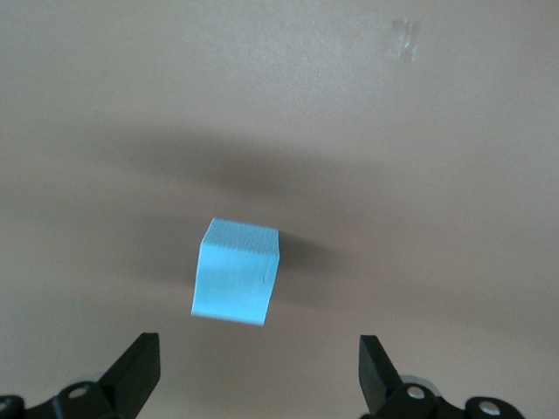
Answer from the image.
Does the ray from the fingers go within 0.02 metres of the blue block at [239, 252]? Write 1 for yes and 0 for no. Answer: 0
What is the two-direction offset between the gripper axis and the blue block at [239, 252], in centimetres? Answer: You'd move 2.1 centimetres to the left and 2.6 centimetres up.
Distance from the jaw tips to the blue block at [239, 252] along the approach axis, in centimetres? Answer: That'd be 8.6 centimetres.
